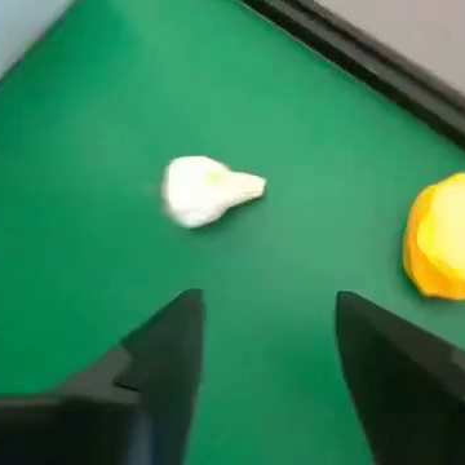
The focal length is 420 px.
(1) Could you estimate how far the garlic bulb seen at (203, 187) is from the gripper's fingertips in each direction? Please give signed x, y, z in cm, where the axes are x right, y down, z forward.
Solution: -2.7, -4.7, 14.4
